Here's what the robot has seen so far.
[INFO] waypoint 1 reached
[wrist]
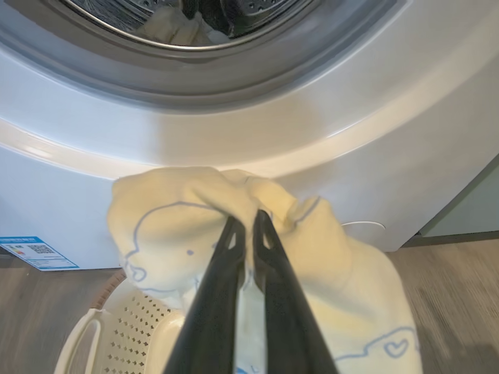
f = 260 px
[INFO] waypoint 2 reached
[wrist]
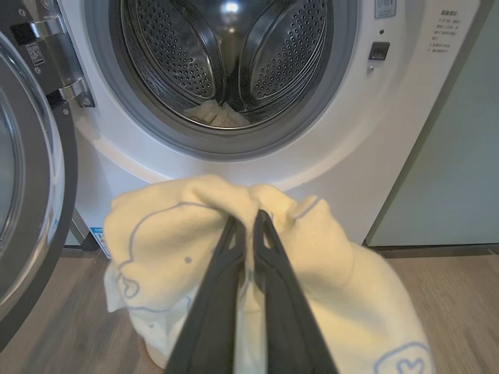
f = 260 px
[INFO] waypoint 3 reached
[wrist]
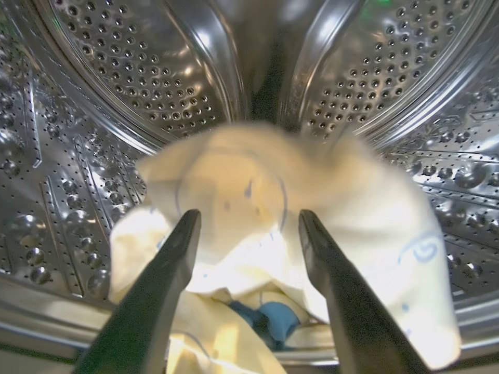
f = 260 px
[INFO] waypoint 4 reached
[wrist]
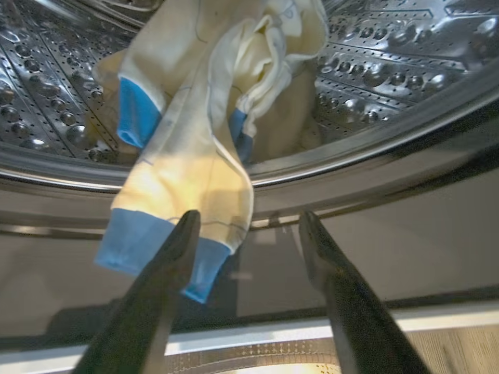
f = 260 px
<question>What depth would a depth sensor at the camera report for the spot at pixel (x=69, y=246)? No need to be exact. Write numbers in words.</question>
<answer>one hundred twenty-nine millimetres</answer>
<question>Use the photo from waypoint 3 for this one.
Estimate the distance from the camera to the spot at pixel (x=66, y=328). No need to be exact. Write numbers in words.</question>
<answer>one hundred twenty-one millimetres</answer>
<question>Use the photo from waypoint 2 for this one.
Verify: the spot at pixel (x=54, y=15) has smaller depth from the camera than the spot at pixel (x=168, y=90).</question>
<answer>yes</answer>
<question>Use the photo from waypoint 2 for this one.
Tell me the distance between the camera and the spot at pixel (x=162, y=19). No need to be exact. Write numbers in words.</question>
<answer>three hundred forty millimetres</answer>
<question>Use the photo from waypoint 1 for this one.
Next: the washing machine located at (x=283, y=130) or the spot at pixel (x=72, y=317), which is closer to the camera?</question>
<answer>the washing machine located at (x=283, y=130)</answer>
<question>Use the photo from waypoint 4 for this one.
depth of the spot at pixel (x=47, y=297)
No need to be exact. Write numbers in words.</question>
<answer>one hundred fifteen millimetres</answer>
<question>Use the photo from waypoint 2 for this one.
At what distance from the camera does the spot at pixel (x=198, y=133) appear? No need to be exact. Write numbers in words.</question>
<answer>four hundred thirty millimetres</answer>
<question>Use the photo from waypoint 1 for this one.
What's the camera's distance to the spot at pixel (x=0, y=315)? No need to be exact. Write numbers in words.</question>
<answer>three hundred ninety-nine millimetres</answer>
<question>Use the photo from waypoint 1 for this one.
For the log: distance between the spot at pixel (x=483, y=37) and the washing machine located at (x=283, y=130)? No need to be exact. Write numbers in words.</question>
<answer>one hundred fifty-four millimetres</answer>
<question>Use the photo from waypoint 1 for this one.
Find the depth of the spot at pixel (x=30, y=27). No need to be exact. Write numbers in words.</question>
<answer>one hundred fifty-two millimetres</answer>
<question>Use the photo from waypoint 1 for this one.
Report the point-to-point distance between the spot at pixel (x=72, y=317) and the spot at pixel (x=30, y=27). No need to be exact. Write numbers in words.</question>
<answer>four hundred twenty-three millimetres</answer>
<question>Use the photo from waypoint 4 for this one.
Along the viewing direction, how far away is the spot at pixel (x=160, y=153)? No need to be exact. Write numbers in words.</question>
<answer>one hundred forty-five millimetres</answer>
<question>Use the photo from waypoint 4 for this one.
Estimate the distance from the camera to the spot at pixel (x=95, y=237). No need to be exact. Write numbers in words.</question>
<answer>one hundred thirty-five millimetres</answer>
